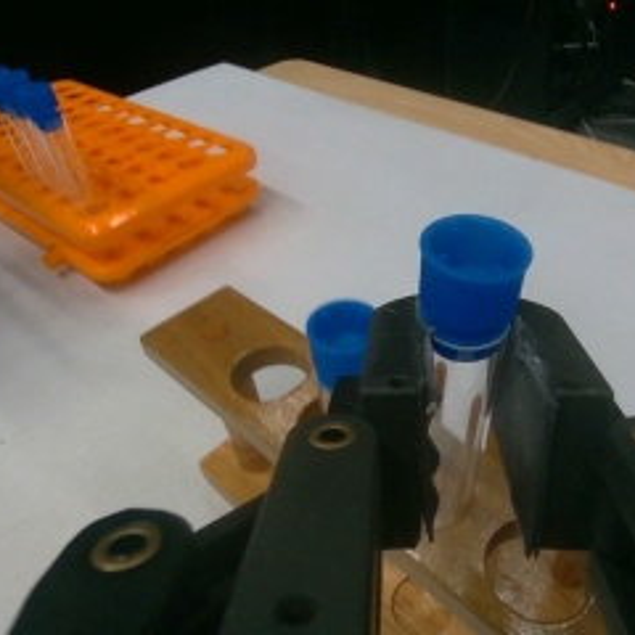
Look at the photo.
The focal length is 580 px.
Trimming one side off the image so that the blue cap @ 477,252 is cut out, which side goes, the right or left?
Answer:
Right
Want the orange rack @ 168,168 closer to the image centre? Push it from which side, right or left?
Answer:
Left
